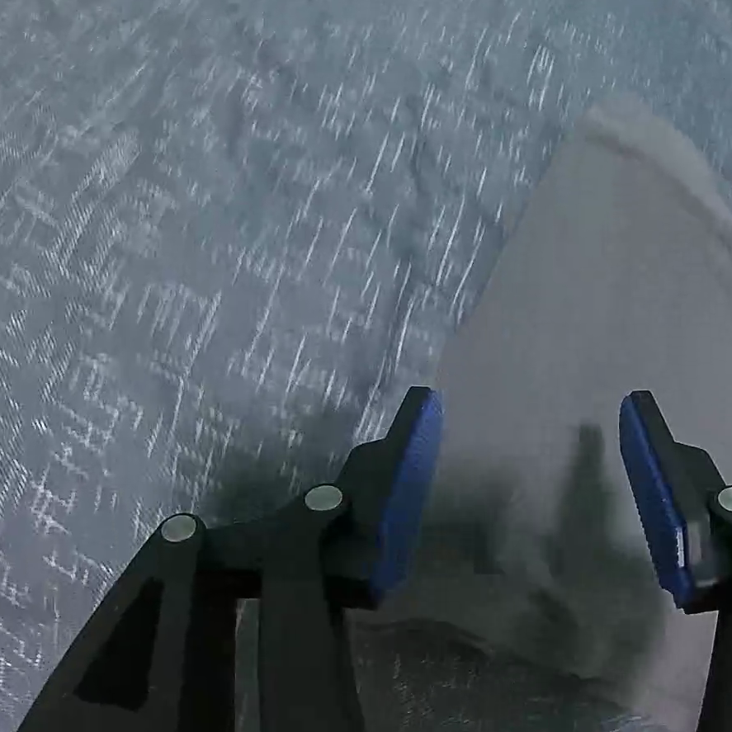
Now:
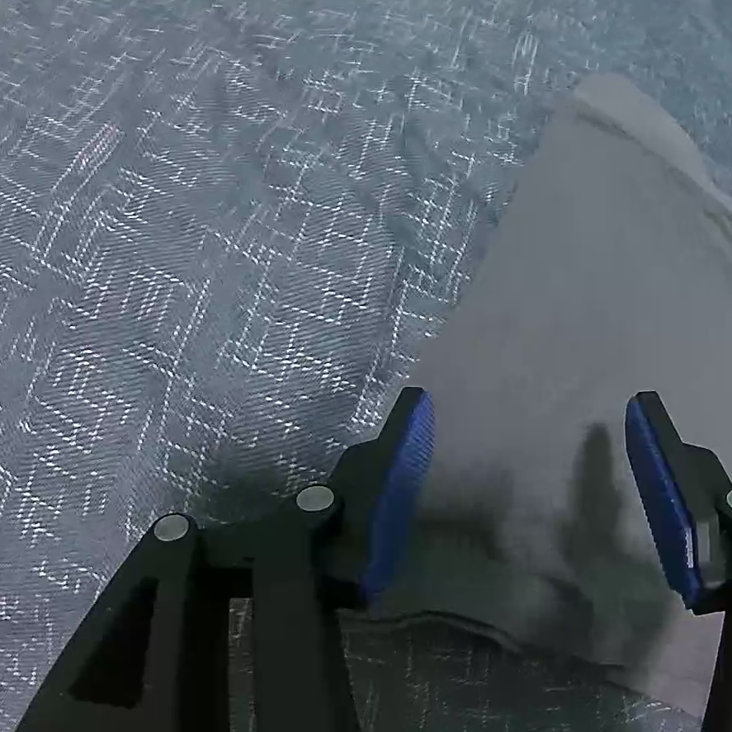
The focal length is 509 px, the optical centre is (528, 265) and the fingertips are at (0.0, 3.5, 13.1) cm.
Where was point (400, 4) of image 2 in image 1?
[417, 19]
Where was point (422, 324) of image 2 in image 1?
[425, 344]
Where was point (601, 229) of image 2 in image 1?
[608, 249]
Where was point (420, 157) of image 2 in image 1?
[430, 176]
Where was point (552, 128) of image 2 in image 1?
[564, 147]
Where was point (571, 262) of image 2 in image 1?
[576, 282]
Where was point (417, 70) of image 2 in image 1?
[432, 87]
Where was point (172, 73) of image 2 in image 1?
[190, 87]
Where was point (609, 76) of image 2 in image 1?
[624, 95]
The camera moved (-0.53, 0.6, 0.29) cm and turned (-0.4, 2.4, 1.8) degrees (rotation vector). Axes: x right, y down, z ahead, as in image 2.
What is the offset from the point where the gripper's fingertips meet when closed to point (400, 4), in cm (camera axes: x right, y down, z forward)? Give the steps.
Same point in image 1: (417, 19)
Lens distortion: too large to triangulate
Depth ≈ 21.4 cm
Right of the camera ≈ -6.1 cm
Down from the camera ≈ -12.4 cm
From the fingertips = (right, down, depth) - fingertips = (-6.1, -12.4, 21.4) - (0.0, 3.5, 13.1) = (-6.1, -15.9, 8.3) cm
Between the fingers? no
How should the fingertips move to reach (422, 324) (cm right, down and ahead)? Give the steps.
Same point in image 1: (425, 344)
Lens distortion: small
With the camera's turn undone = (425, 344) rotated by (0.4, -2.4, -1.8) degrees = (405, 345)
Shift in y = 345 - 324 = 21 px
Pixels from centre = 345 - 265 = 80 px
Depth = (focal length × move down - pixels from centre × move ahead) / shift = (509 × 0.6 - 80 × 0.29) / 21 = (305.4 - 23.2) / 21 = 282.2 / 21 = 13.4 cm
Right of the camera = (x - centre x) × depth / focal length = (422 - 528) × 13.4 / 509 = -2.8 cm
Down from the camera = (y - centre y) × depth / focal length = (324 - 265) × 13.4 / 509 = 1.6 cm
From the fingertips = (right, down, depth) - fingertips = (-2.8, 1.6, 13.4) - (0.0, 3.5, 13.1) = (-2.8, -1.9, 0.3) cm
Between the fingers? maybe
